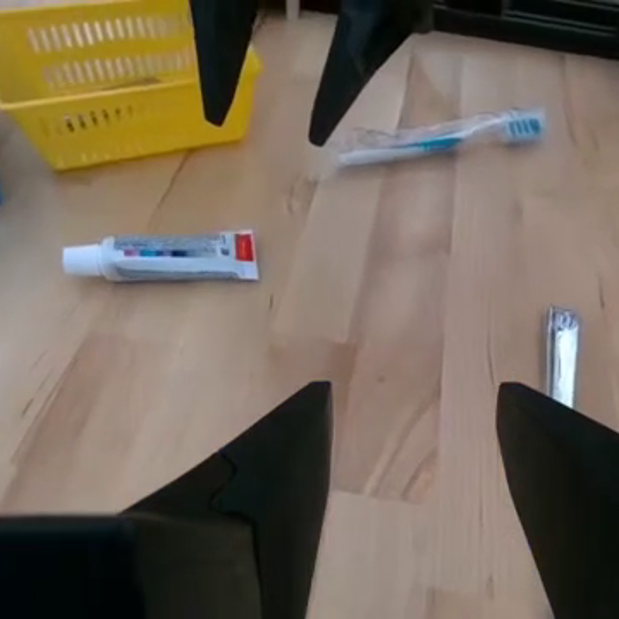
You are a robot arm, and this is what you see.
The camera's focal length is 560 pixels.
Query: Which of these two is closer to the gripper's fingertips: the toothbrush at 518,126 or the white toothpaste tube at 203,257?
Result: The white toothpaste tube
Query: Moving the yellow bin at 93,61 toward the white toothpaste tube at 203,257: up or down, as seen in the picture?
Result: Down
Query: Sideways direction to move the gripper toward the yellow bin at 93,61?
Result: Left
